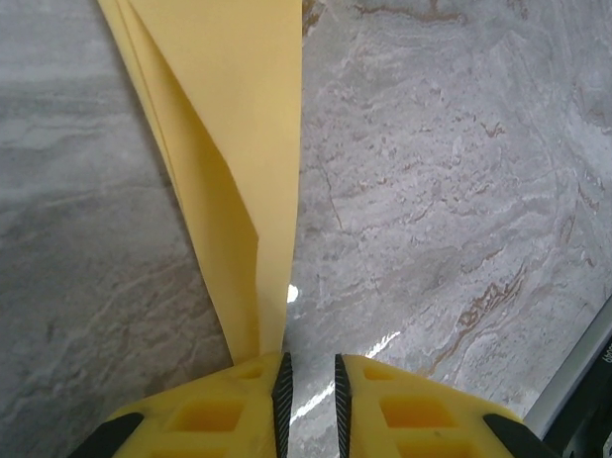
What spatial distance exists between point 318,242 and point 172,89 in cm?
4.9

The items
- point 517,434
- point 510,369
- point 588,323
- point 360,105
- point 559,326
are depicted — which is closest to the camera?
point 517,434

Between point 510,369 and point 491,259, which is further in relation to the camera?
point 510,369

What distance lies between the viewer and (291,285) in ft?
0.31

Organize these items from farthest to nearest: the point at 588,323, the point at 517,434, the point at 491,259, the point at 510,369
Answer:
1. the point at 588,323
2. the point at 510,369
3. the point at 491,259
4. the point at 517,434

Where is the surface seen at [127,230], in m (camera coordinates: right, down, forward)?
(-0.033, 0.000, 0.071)

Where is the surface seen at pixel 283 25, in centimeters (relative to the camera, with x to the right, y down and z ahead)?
(-0.5, -4.3, 8.1)

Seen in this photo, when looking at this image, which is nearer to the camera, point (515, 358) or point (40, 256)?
point (40, 256)

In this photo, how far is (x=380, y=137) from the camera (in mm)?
106

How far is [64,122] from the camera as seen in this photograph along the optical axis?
63 mm

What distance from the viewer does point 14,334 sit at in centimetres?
6.3

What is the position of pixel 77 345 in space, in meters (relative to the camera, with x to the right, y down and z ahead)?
(-0.041, 0.021, 0.069)

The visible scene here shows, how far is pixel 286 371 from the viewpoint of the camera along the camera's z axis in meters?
0.08

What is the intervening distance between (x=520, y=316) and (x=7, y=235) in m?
0.19

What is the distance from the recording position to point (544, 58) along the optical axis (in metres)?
0.15

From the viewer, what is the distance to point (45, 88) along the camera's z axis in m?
0.06

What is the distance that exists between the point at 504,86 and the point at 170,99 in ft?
0.40

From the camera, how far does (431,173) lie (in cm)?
12.2

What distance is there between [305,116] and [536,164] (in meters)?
0.12

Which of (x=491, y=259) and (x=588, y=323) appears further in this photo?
(x=588, y=323)

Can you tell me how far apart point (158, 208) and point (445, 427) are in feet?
0.21

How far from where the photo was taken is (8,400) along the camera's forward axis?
6.4cm
